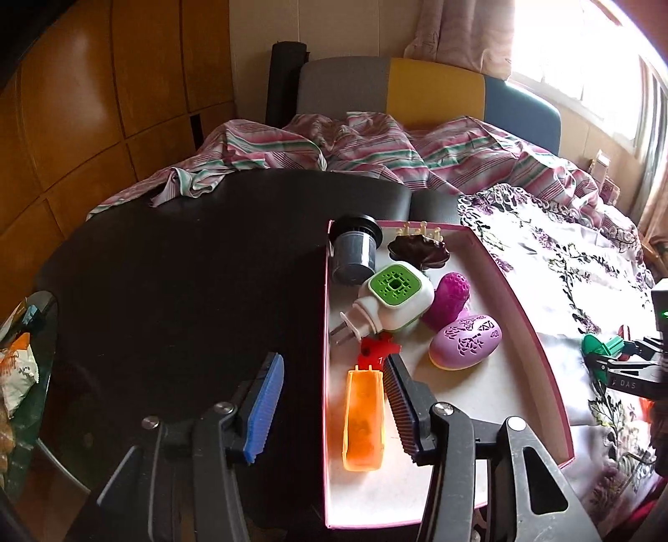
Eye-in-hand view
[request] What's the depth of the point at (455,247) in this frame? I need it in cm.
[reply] 30.2
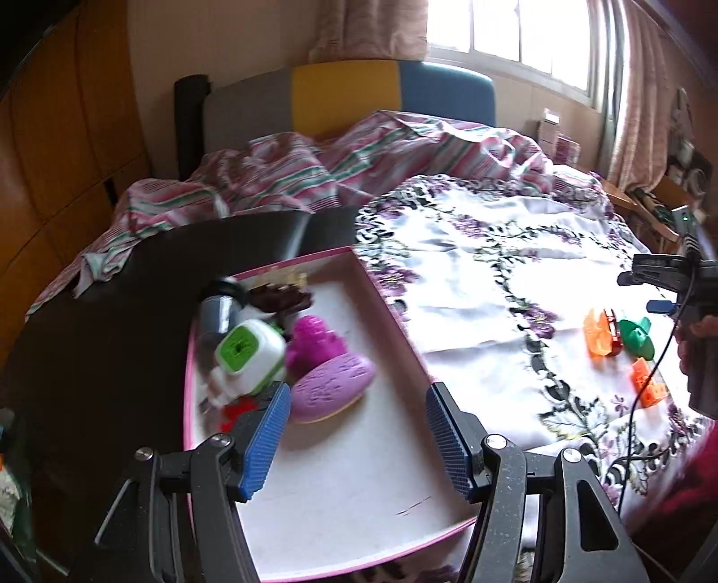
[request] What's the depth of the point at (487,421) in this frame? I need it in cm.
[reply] 19.5
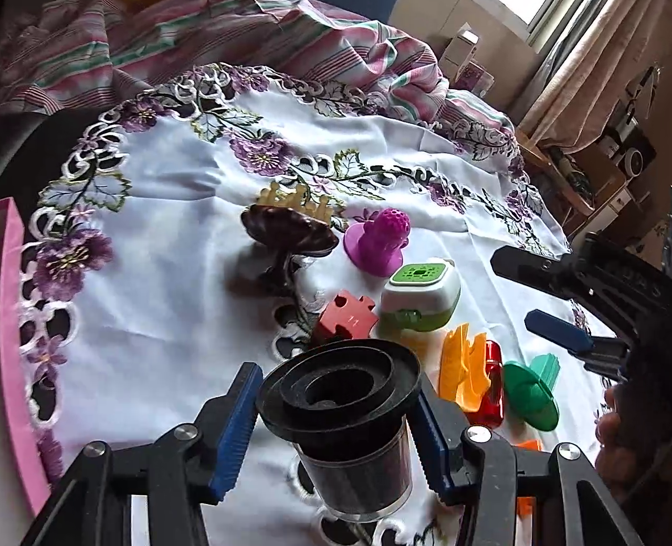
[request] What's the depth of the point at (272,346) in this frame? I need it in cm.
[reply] 18.2
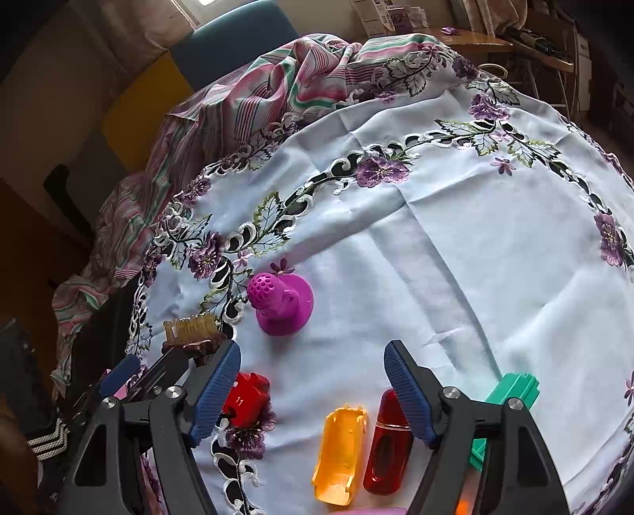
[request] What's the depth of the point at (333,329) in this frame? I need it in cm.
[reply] 18.4
